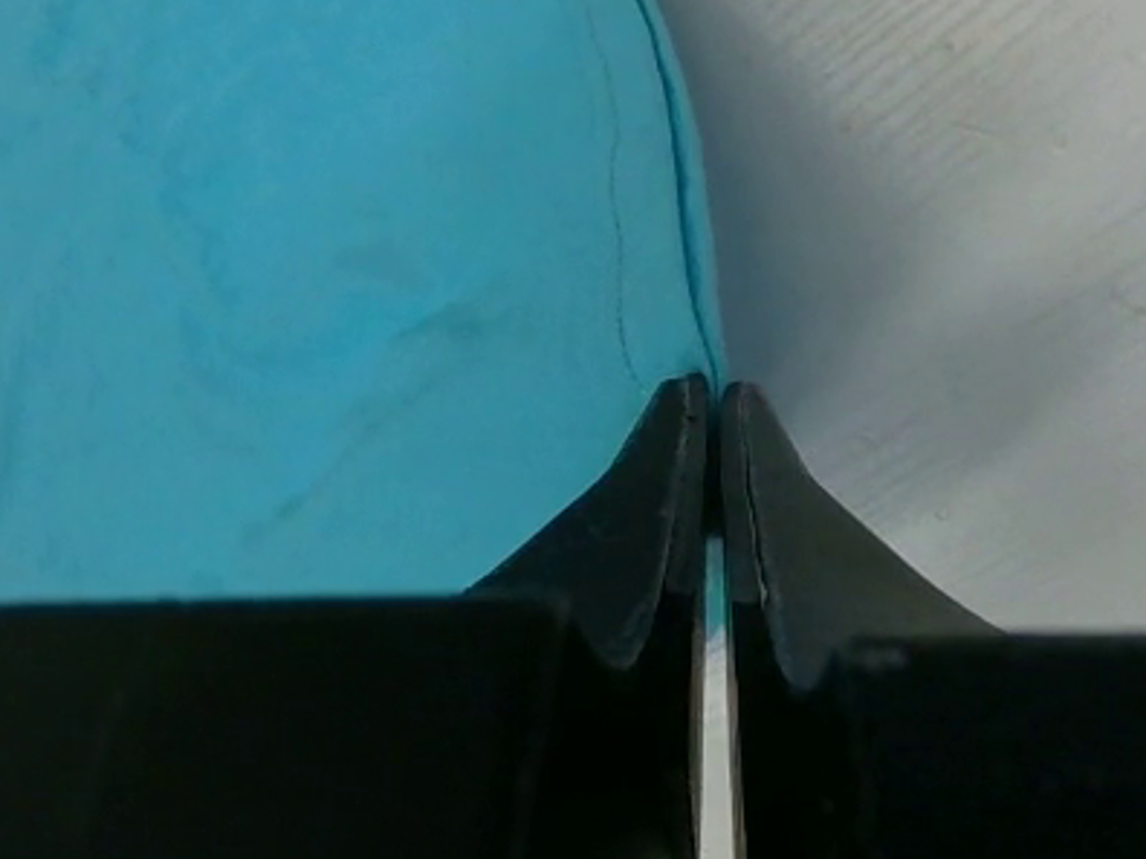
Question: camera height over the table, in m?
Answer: Around 0.254 m.

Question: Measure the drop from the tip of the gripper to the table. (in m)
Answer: Around 0.114 m.

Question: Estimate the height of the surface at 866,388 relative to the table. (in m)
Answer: Around 0.000 m.

